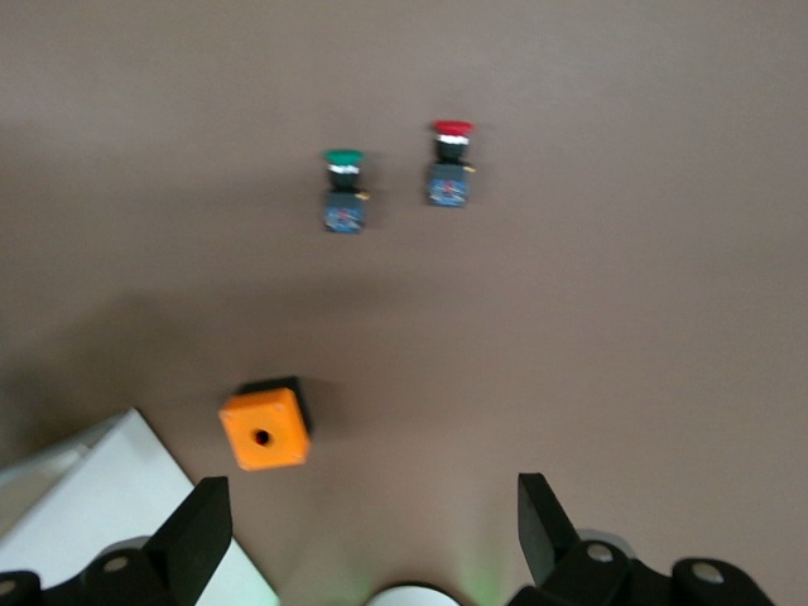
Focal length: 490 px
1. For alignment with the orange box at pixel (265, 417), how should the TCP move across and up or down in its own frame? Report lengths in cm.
left: 13.9 centimeters, down: 10.4 centimeters
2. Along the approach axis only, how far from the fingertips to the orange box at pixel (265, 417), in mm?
358 millimeters
